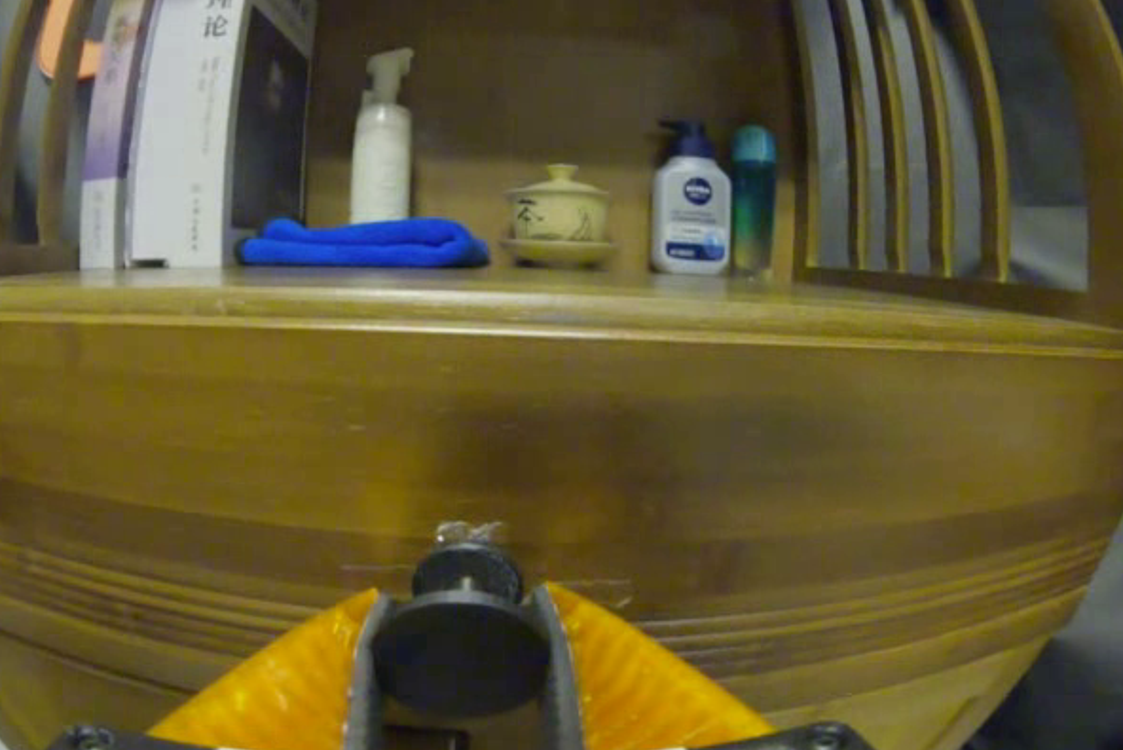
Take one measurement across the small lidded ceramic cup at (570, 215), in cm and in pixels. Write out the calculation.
Real size: about 6.7 cm
Edges: (508, 212), (607, 218)
Size in the image = sqrt((607 - 508)^2 + (218 - 212)^2) = 99 px
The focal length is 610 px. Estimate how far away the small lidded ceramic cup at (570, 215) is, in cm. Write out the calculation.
Distance = focal length * real size / size in the image = 610 * 6.7 / 99 = 41.3 cm
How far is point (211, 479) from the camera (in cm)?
14.4
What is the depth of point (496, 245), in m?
0.475
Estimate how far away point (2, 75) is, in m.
0.220
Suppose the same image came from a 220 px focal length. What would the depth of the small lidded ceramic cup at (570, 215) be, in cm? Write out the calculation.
Distance = focal length * real size / size in the image = 220 * 6.7 / 99 = 14.9 cm
